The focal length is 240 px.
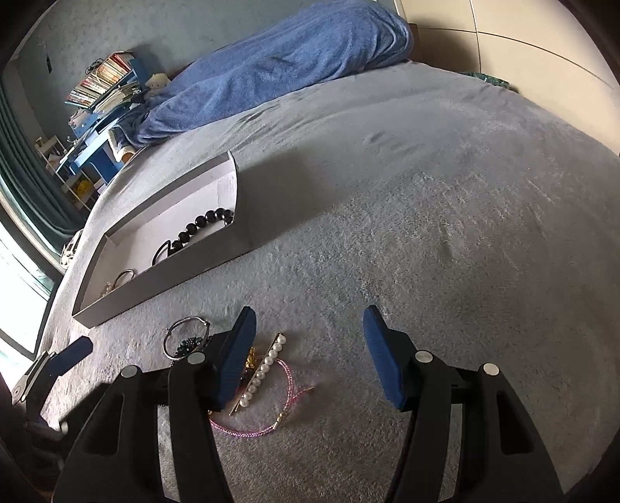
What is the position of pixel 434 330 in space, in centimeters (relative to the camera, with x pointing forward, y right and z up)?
(12.5, 7.7, -4.6)

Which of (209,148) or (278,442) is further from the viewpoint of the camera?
(209,148)

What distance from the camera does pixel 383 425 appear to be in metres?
0.098

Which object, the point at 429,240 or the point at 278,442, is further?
the point at 429,240

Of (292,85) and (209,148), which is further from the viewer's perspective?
(292,85)

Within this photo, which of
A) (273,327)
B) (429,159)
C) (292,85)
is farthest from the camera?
(292,85)

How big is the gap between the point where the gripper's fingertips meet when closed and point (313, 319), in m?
0.030

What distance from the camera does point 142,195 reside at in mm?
476

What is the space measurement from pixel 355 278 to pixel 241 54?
3.781 ft

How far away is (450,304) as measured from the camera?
13.2cm

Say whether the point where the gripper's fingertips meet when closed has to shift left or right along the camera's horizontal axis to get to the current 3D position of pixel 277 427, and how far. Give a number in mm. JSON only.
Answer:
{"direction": "left", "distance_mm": 19}

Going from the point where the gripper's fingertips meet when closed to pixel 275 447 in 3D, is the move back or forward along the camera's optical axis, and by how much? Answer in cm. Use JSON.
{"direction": "back", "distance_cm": 2.5}

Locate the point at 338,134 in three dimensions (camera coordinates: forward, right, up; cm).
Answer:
(33.4, 4.8, 18.4)

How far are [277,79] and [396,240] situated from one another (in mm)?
865

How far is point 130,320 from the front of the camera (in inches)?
8.36

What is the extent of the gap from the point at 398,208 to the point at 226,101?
89.3 cm

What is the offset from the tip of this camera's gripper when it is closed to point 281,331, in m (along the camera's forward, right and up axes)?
(0.030, -0.019, -0.017)

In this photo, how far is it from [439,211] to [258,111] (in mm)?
650

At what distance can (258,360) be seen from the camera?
0.149 metres

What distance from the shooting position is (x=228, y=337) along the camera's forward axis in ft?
0.298

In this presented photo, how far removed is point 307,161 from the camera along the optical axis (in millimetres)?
300

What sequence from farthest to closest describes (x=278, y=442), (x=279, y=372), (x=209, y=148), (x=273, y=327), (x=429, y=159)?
(x=209, y=148), (x=429, y=159), (x=273, y=327), (x=279, y=372), (x=278, y=442)

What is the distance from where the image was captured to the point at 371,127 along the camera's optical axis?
1.056ft

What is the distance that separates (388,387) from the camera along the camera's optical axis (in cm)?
7.3

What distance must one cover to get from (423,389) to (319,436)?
0.080m

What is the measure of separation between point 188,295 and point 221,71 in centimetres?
110.9

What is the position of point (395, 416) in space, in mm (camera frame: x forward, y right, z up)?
(100, 47, -87)
